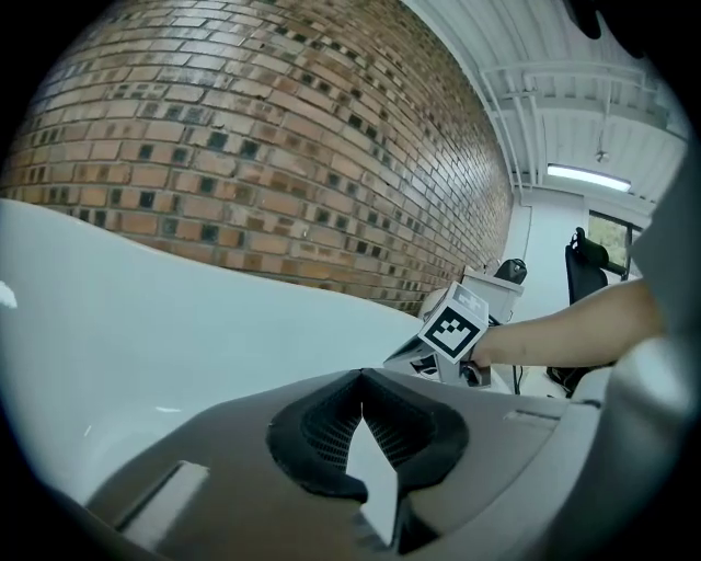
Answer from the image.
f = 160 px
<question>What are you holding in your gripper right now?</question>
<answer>I don't appear to be holding any object; there is only a pale surface visible between my black fingers.</answer>
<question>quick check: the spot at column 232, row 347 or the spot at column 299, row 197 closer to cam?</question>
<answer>Should be the spot at column 232, row 347.</answer>
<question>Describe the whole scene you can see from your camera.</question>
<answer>A wide fisheye view shows my black gripper fingers in front of a smooth, glossy white surface, with a patterned brick wall behind it. To the right, a person's arm reaches toward a device with a black-and-white square marker on it. Farther back are a dark chair, a window and a white ceiling with a lit fixture.</answer>
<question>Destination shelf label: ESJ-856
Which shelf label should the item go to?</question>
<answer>ESJ-856</answer>
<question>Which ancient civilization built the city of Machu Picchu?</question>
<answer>The Inca</answer>
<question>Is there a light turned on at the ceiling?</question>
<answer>Yes, it's on.</answer>
